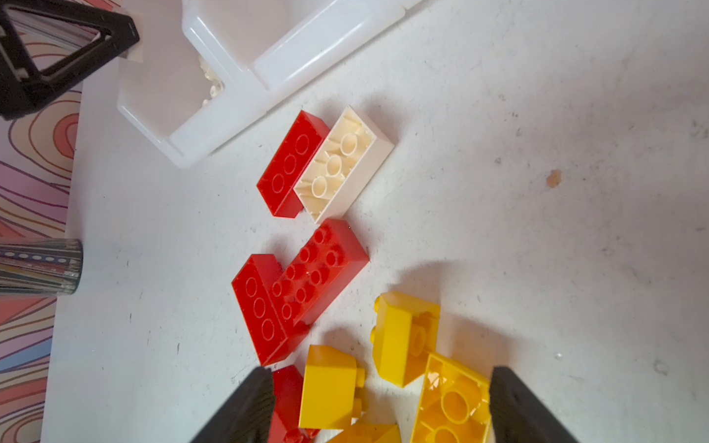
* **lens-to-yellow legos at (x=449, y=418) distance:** 14.8 cm
